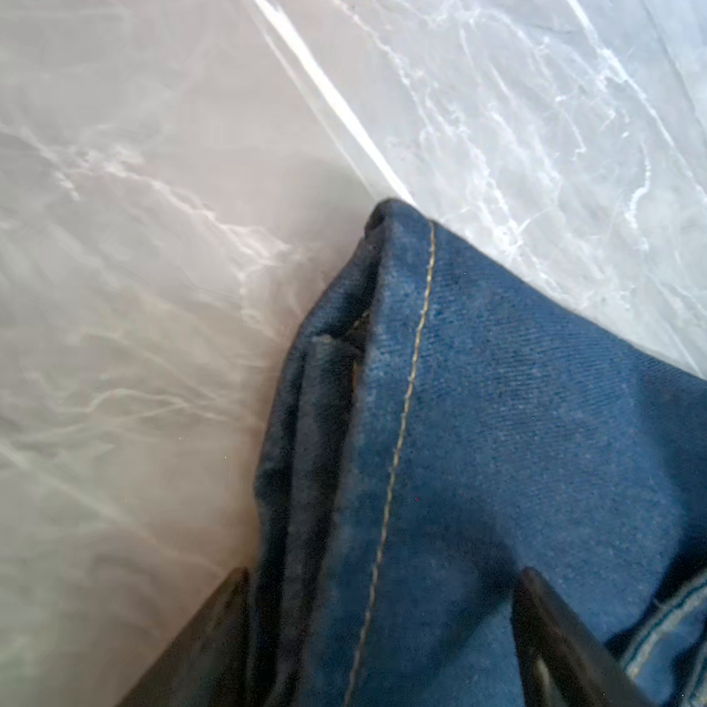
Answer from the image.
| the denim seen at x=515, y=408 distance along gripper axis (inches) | 1.2 |
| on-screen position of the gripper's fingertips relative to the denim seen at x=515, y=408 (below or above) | below |
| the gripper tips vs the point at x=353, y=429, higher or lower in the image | lower |
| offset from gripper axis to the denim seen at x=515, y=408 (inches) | right 1.4 and up 1.1 |
